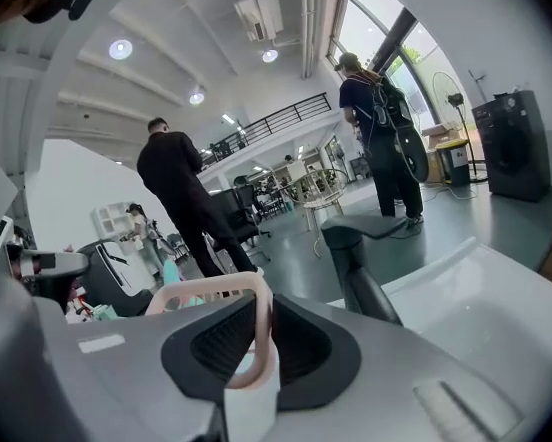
Q: what depth is the surface at (x=272, y=118) at
(Unit: meters) Just the number.
A: 5.17
Q: what depth is the surface at (x=178, y=107) at
(Unit: meters) Just the number.
A: 4.95
Q: what depth is the surface at (x=321, y=118) at
(Unit: meters) Just the number.
A: 4.89
Q: what depth is the surface at (x=224, y=112) at
(Unit: meters) Just the number.
A: 5.18
Q: what depth is the surface at (x=191, y=117) at
(Unit: meters) Just the number.
A: 5.23
